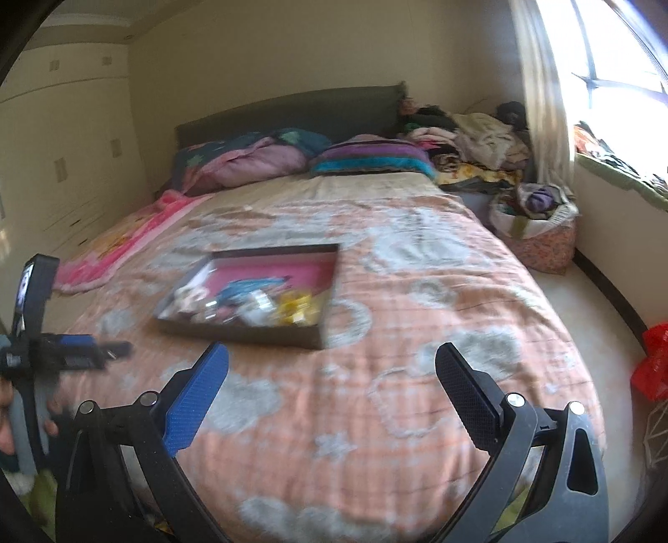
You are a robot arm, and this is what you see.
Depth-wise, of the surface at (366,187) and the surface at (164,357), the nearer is the surface at (164,357).
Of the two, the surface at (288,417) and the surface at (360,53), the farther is the surface at (360,53).
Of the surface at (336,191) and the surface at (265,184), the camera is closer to the surface at (336,191).
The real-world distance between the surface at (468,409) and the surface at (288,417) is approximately 216 mm.
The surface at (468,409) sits 76 mm from the camera.
